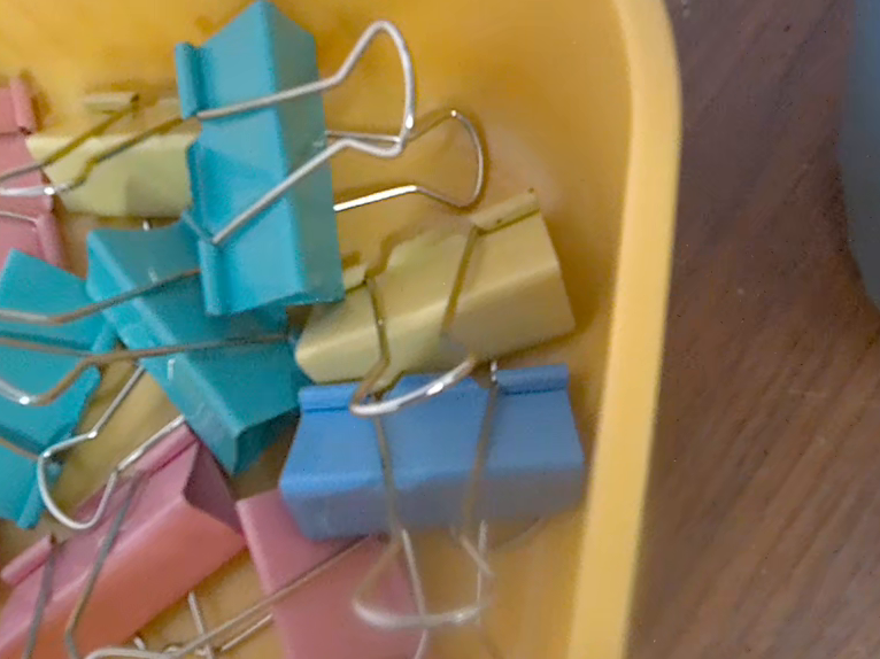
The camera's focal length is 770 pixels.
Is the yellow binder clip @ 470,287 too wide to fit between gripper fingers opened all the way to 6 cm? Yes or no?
no

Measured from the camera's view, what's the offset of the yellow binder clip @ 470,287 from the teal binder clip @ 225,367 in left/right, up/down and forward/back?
right by 4.8 cm, up by 1.4 cm, back by 0.9 cm

